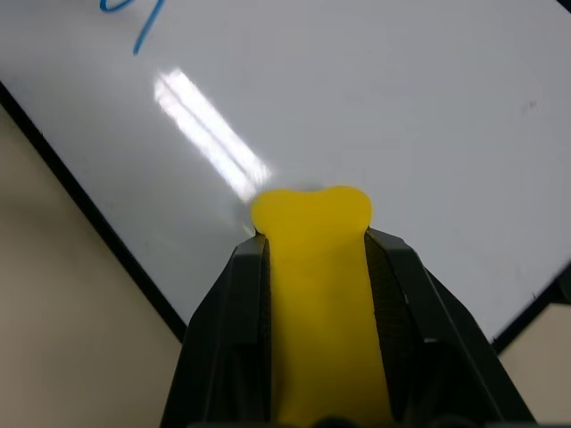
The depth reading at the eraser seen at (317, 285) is 9.2 centimeters.
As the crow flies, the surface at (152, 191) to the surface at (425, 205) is 10.0 centimeters.
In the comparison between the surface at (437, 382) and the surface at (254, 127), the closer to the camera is the surface at (437, 382).
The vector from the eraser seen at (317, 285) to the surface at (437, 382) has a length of 3.6 centimeters.
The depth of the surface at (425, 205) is 13.0 centimeters.
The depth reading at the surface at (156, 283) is 11.8 centimeters.
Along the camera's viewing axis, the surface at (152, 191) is 12.5 centimeters out.
